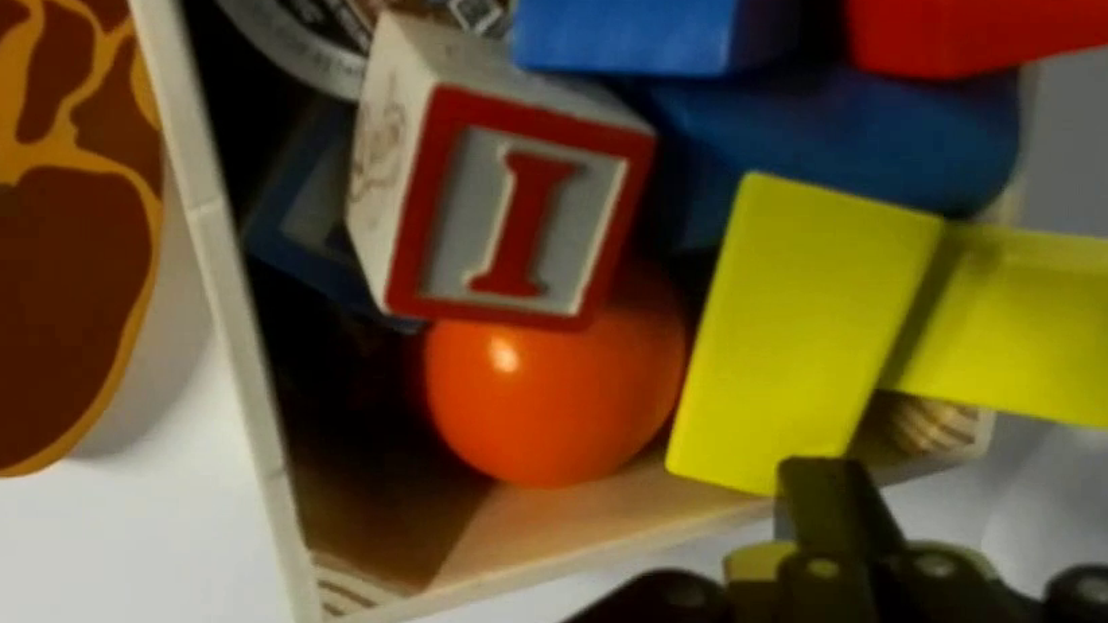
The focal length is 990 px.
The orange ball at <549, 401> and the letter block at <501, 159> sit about 51 mm from each other.
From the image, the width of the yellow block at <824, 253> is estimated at 29 mm.
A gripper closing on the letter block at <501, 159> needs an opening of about 37 mm.
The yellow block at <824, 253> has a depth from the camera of 143 mm.
